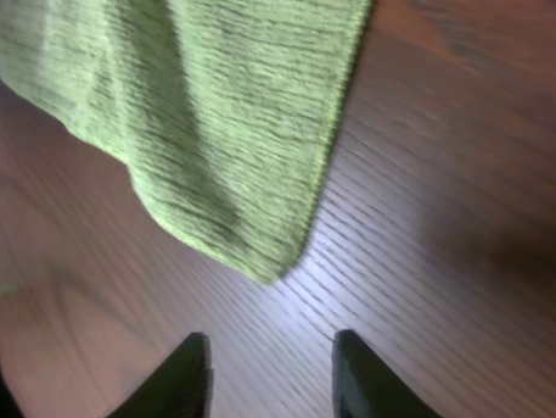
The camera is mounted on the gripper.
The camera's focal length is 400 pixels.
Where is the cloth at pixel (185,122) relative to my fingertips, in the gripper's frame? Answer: left 0.036 meters, up 0.038 meters, forward 0.101 meters
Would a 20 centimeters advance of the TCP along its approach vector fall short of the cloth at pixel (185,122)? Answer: no
